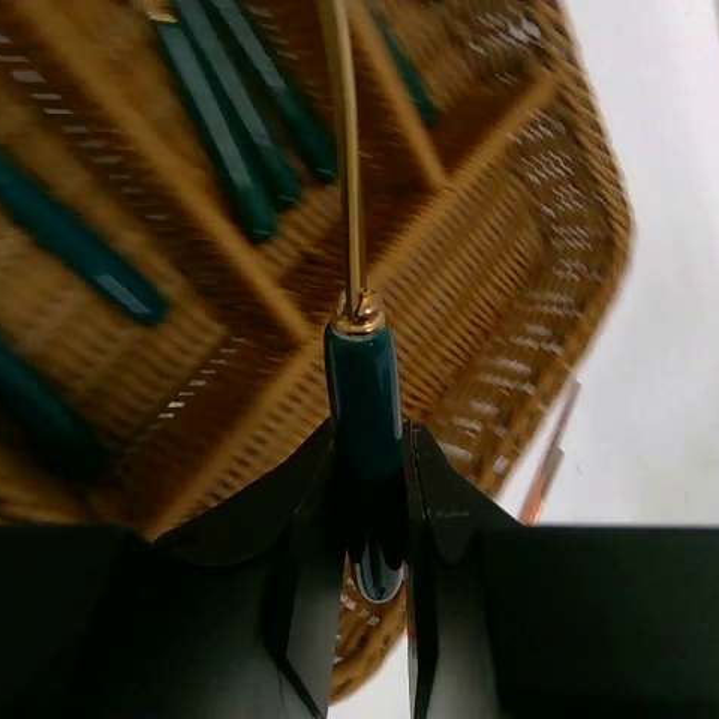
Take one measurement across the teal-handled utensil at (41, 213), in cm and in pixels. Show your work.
True size: about 1.3 cm
Edge pixels: (27, 231), (54, 199)
Size in pixels = sqrt((54 - 27)^2 + (231 - 199)^2) = 42 px
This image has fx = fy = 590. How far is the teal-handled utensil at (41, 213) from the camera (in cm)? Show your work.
Depth = focal length * true size / size in pixels = 590 * 1.3 / 42 = 18.3 cm
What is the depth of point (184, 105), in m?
0.209
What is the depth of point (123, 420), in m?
0.213
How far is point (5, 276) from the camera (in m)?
0.183
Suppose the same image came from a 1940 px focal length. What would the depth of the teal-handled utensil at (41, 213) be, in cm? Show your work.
Depth = focal length * true size / size in pixels = 1940 * 1.3 / 42 = 60.0 cm
